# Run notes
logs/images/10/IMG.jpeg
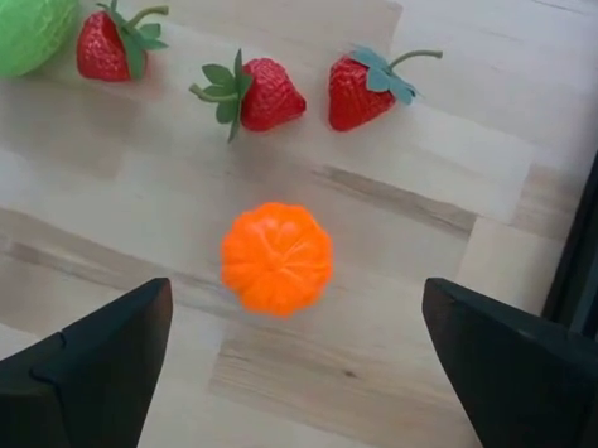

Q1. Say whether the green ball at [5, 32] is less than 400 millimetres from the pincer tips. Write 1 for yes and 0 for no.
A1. 1

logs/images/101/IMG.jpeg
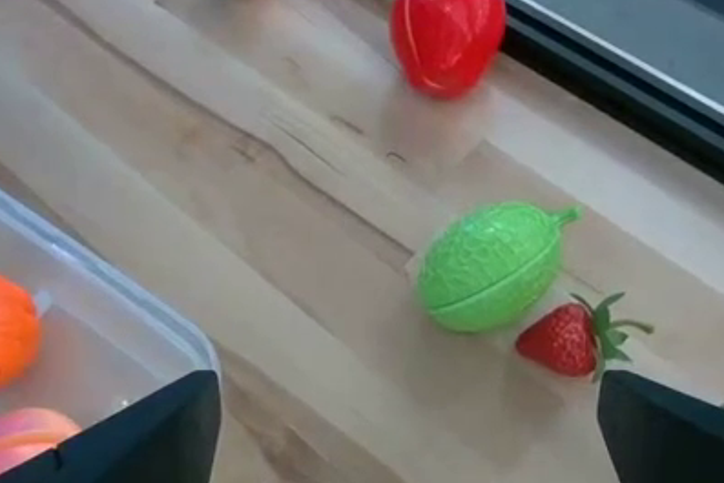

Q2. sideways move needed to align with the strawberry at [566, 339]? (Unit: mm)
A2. right 70

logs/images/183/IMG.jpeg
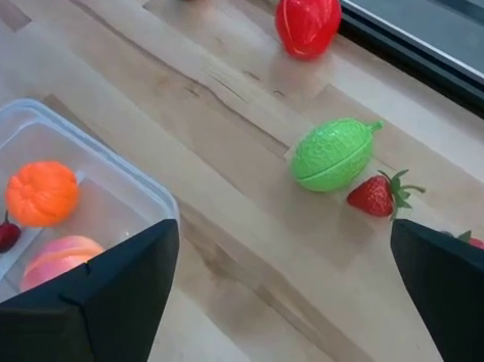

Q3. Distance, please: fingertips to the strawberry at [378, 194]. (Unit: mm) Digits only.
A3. 153

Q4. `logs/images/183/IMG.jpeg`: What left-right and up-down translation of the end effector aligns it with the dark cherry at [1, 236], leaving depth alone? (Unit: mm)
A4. left 218 / down 80

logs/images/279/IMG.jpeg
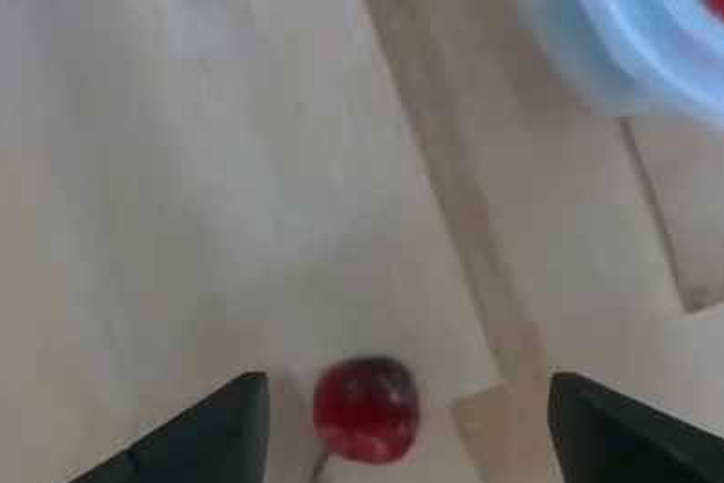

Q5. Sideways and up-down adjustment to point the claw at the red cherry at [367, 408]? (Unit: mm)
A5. left 11 / down 9

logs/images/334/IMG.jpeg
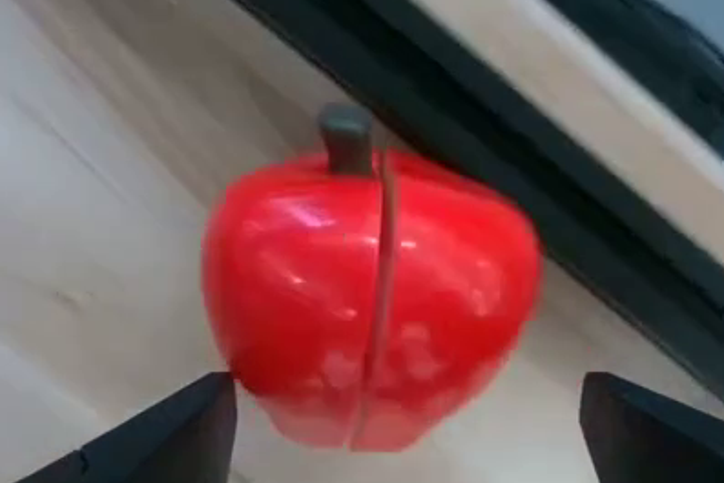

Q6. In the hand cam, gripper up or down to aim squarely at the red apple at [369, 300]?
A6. up

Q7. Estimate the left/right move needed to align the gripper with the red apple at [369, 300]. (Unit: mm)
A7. left 11

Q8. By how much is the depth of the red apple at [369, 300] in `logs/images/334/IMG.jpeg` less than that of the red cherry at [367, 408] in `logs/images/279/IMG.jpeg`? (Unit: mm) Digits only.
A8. 29

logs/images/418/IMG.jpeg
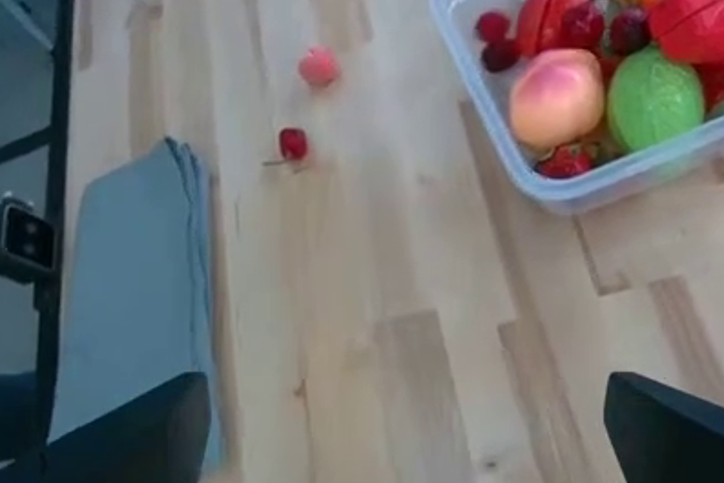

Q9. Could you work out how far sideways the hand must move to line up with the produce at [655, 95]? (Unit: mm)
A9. right 132

